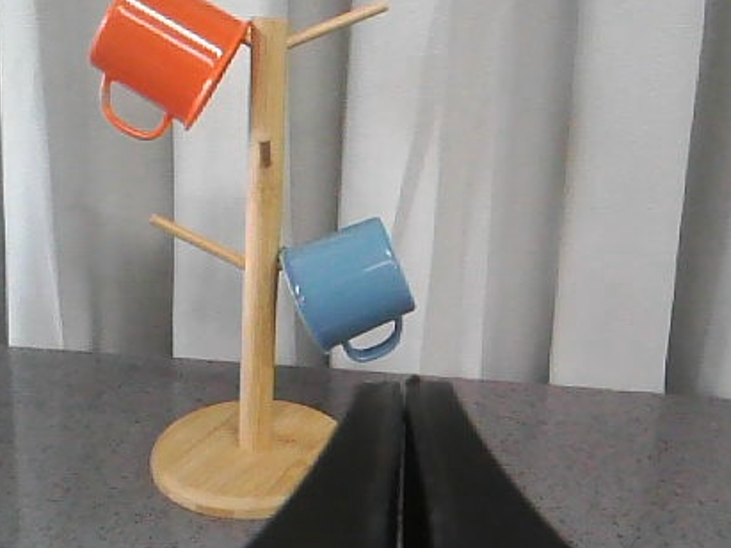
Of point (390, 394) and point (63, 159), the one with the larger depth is point (63, 159).
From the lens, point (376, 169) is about 682 mm away.
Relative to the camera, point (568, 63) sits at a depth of 664 mm.
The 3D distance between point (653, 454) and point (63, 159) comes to 498 mm.
